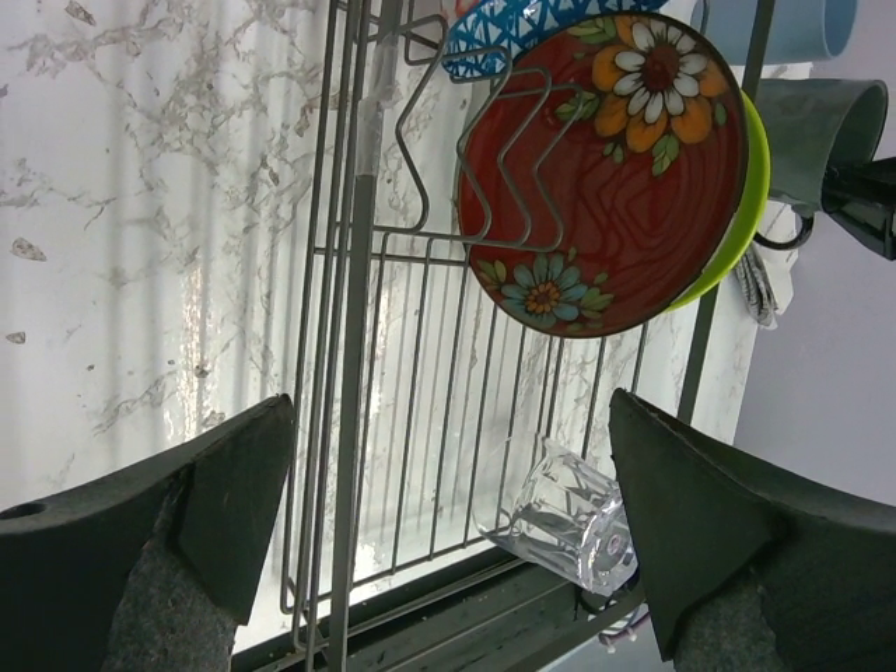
[request] Suppose a fan blew on the red flowered plate at (x=646, y=174) from the side that faces the centre of the picture. Which way would it get pushed, left or right?
[reply] right
[request] Which image half, left or right, should the arm drop a lid in so it is on the other side from the part of the lime-green dish at (x=742, y=237)?
[reply] left
